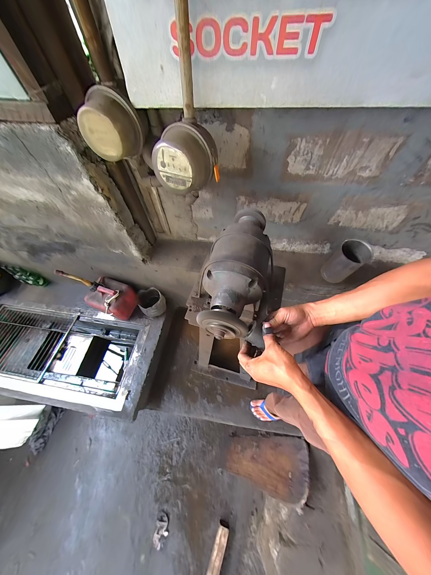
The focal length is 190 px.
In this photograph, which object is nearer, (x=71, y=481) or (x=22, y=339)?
(x=22, y=339)

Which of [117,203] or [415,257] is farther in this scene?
[415,257]

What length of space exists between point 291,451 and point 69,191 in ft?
5.553

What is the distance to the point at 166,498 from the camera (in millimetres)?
1563

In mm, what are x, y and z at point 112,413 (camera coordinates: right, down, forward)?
(-574, 698, 1050)

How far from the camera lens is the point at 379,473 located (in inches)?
9.70

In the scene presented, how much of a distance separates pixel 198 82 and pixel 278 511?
1.896 meters

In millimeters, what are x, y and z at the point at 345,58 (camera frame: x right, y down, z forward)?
(306, -538, 444)

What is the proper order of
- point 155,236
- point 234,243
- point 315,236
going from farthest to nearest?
point 155,236 > point 315,236 > point 234,243

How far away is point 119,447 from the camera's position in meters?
1.751

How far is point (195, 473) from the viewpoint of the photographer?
5.373 ft

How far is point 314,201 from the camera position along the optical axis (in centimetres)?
80.2

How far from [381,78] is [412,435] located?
2.398 ft

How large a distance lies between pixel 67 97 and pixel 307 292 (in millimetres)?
1206

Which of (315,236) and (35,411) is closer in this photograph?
(315,236)

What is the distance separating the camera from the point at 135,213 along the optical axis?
95.7 cm

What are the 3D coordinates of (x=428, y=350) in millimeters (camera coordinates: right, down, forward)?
(243, 71, 215)

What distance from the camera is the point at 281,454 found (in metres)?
1.133

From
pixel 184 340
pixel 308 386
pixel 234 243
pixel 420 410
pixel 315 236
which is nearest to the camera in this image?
pixel 420 410

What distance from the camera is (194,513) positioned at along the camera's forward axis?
1522 millimetres

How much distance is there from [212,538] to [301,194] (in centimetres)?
241.9

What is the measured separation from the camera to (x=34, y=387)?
3.728 ft

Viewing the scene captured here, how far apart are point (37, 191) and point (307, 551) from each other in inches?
76.91
